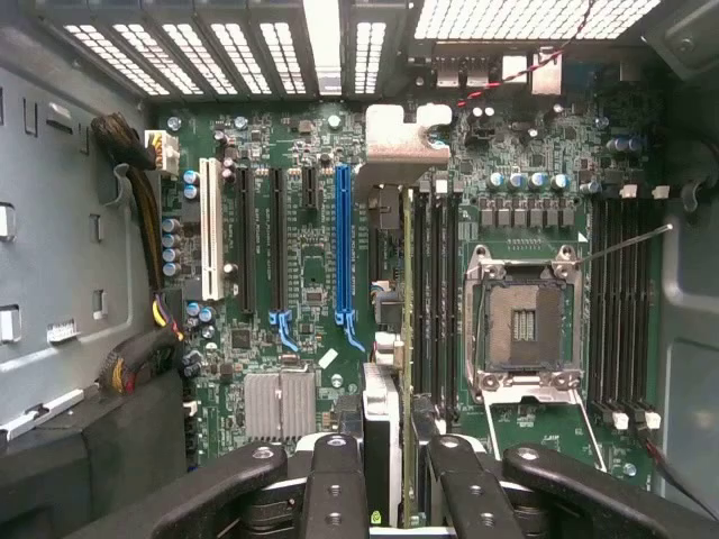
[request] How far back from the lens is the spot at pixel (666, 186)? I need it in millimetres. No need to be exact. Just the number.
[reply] 262
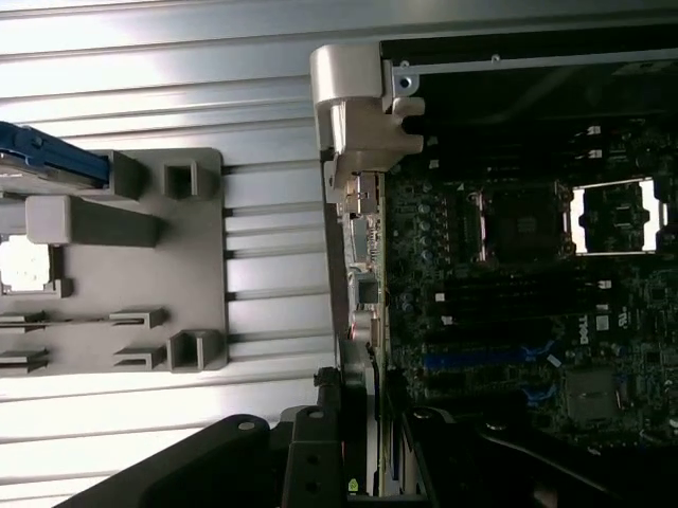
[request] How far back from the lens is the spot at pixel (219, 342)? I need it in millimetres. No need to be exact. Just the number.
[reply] 388
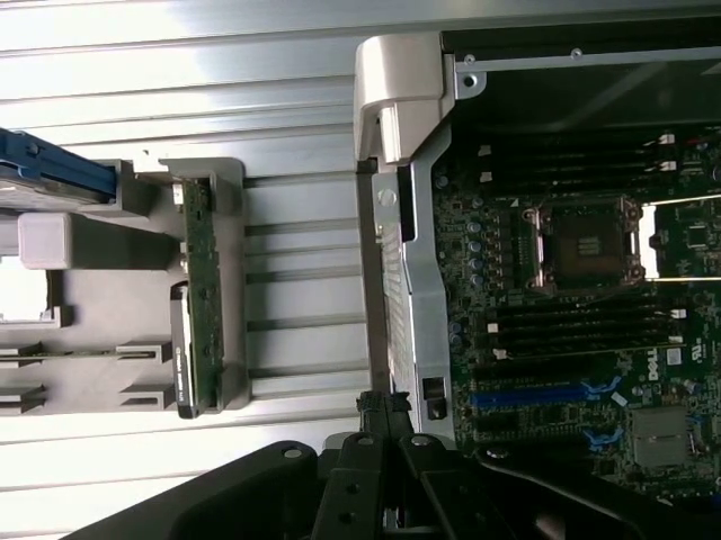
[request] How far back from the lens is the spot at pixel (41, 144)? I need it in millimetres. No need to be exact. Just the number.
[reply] 245
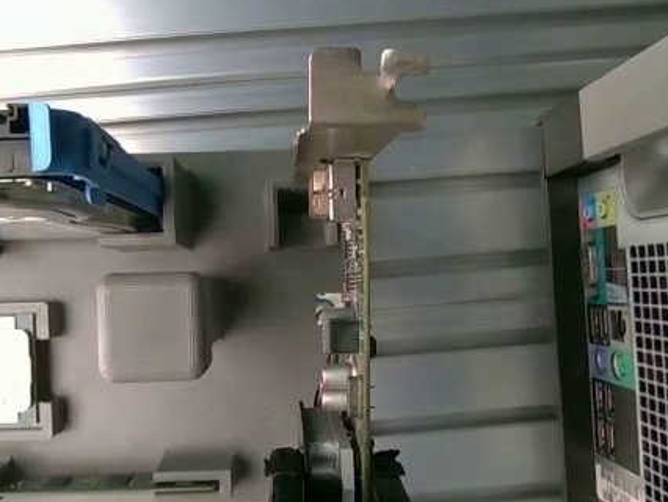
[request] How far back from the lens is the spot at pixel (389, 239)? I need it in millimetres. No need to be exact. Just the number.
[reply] 312
